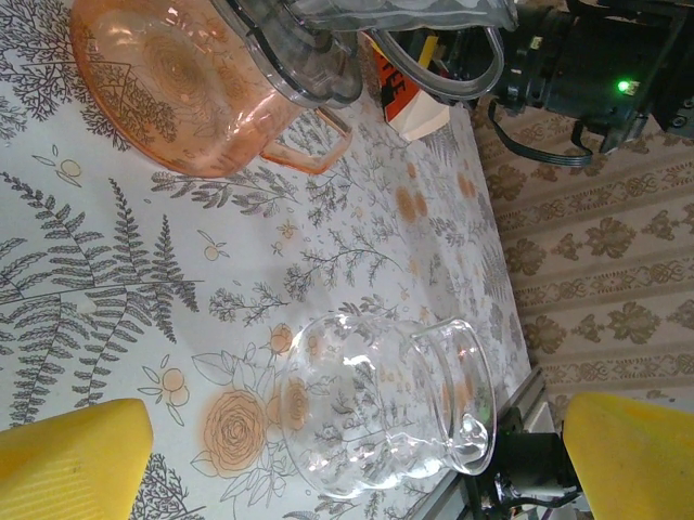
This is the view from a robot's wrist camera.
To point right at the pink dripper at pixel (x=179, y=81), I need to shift 9.6 cm to the left and 6.0 cm up.
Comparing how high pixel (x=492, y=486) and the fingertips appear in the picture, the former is lower.
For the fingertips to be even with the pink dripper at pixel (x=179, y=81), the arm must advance 18.0 cm.
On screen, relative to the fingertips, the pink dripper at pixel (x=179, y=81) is higher.
